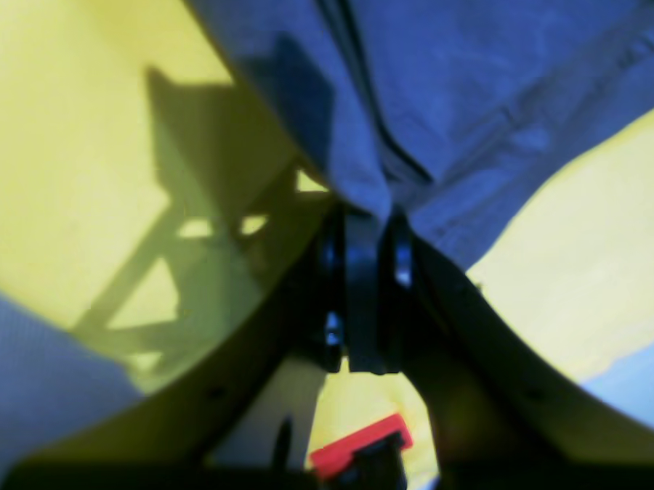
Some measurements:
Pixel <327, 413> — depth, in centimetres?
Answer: 19.0 cm
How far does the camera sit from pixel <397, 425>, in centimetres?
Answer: 20.7 cm
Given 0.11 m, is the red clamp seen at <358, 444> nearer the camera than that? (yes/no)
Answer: no
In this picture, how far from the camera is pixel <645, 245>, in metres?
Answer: 0.178 m
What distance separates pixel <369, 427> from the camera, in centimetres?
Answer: 20.7 cm
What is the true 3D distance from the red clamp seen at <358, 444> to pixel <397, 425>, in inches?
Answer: 0.9 in
